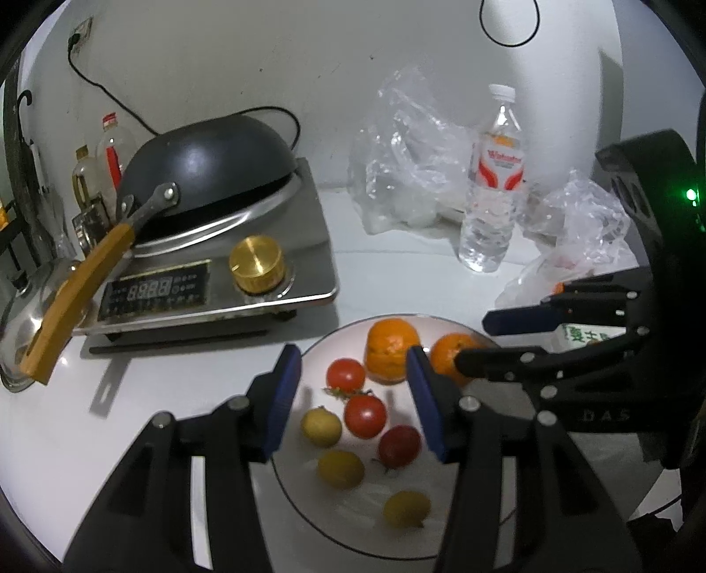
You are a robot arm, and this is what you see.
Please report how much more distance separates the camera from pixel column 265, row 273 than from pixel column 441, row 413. I'd say 10.2 cm.
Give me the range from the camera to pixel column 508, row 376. That's 11.2 cm.
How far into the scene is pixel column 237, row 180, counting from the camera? Pixel column 237, row 180 sits about 27.8 cm away.
